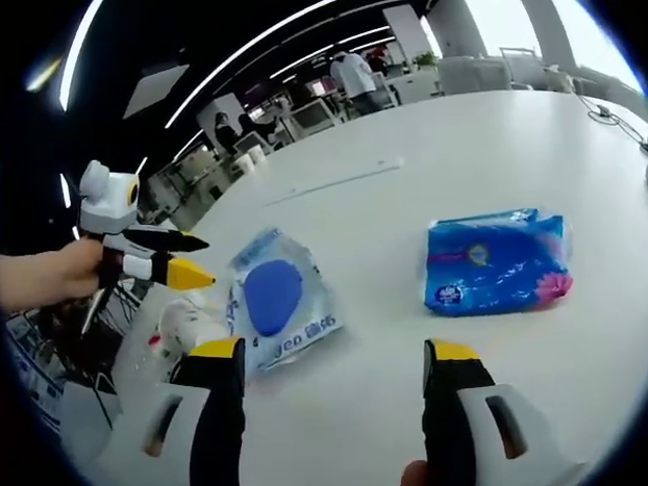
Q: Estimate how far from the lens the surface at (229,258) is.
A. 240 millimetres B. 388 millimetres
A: B.
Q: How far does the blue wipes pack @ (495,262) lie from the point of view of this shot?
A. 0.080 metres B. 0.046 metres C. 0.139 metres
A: C.
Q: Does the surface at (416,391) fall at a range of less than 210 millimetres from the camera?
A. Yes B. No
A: A.
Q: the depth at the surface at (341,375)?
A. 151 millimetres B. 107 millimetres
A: A.
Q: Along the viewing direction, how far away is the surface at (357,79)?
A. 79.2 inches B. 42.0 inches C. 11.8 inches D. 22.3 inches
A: A.
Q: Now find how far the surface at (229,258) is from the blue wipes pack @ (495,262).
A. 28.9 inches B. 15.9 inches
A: B.
